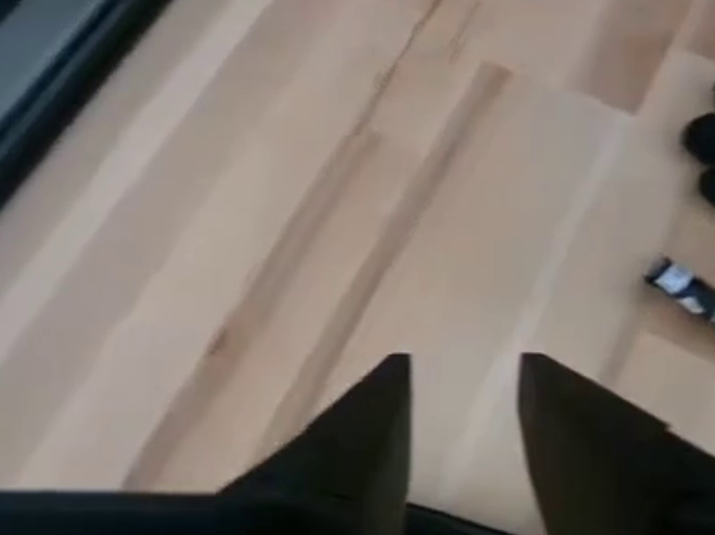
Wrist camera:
Checking: how far is the surface at column 187, row 353 from my camera right now? I need it in meters.
=> Looks like 0.286m.
Kindly provide the distance between the surface at column 147, row 435 and the surface at column 582, row 88. I need it in meters.
=> roughly 0.281m
What distance separates the surface at column 282, row 331 from the camera? I need it in meters.
=> I'd estimate 0.285m.
Distance between the surface at column 434, row 249 and the surface at column 187, row 353 please
I need it in meters.
=> Estimated: 0.129m.
Report the depth value at the surface at column 317, row 163. I need it in meters.
=> It's about 0.314m away.
How far is the surface at column 147, row 435 from where the picture was taken? I need it in meters.
=> Looks like 0.274m.
From the surface at column 282, row 331, how far is the surface at column 79, row 442? I need it in meters.
=> roughly 0.104m
